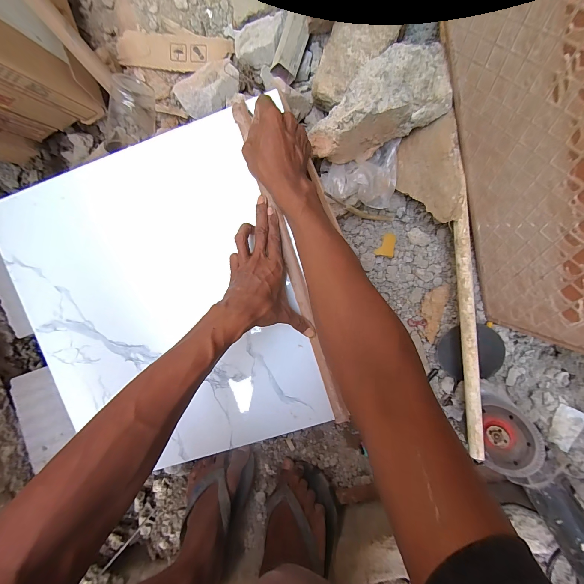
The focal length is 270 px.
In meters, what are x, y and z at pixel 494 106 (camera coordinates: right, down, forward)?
(0.241, -0.221, 0.326)

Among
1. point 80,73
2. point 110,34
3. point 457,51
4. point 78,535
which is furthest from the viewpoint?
point 110,34

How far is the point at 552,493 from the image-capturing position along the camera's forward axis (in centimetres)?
36.8

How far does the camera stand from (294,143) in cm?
33.1

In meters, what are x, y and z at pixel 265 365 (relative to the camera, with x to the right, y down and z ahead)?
(-0.043, 0.116, 0.436)

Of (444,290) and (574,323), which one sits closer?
(574,323)

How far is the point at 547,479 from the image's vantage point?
37.1 cm

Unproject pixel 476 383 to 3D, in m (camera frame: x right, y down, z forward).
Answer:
(0.273, 0.135, 0.405)

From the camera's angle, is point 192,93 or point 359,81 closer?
point 359,81

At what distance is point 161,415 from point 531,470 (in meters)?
0.477

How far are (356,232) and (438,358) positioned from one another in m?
0.269

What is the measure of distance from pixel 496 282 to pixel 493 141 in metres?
0.197

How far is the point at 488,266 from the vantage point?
1.370ft

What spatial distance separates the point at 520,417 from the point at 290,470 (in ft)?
1.233

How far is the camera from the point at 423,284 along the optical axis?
0.487 meters

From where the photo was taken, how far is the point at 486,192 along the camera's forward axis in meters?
0.378

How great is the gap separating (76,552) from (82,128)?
2.122 ft

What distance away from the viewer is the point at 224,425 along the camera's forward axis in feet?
1.470

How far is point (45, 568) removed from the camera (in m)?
0.172

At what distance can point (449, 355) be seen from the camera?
0.472 m

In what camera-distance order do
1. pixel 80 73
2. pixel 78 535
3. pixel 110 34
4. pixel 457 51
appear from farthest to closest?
pixel 110 34
pixel 80 73
pixel 457 51
pixel 78 535

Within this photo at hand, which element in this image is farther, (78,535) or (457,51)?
(457,51)

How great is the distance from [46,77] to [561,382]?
0.887 m
